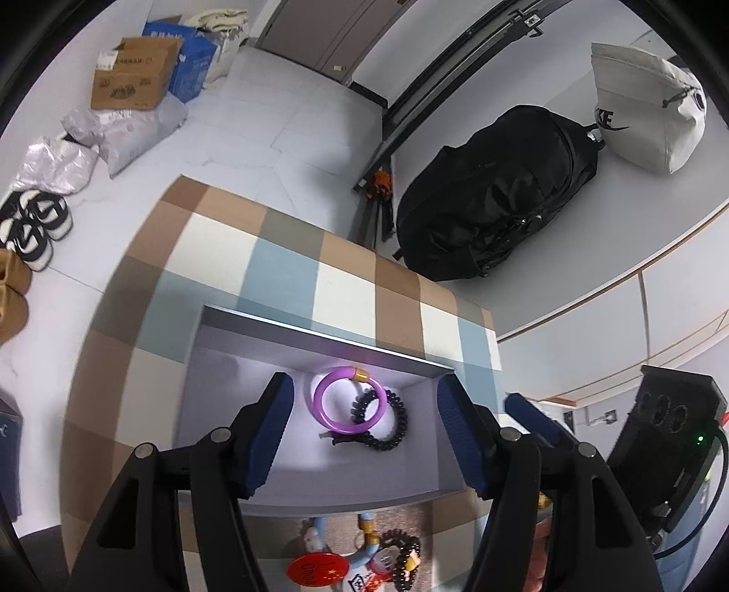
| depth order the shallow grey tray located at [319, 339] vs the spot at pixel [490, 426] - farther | shallow grey tray located at [319, 339] |
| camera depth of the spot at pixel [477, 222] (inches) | 17 |
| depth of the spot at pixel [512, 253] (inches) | 20 |
